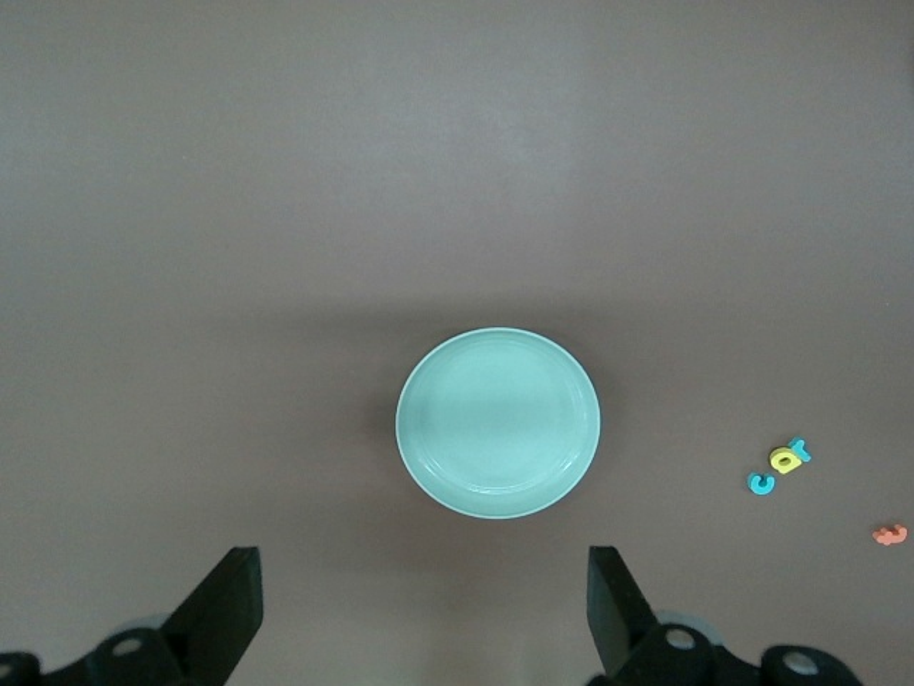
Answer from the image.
**What is the remaining forward travel for the fingers to reach the green plate at x=500, y=408?**
38.9 cm

**Where does the green plate at x=500, y=408 sit, left or right, with respect to the gripper?**
right

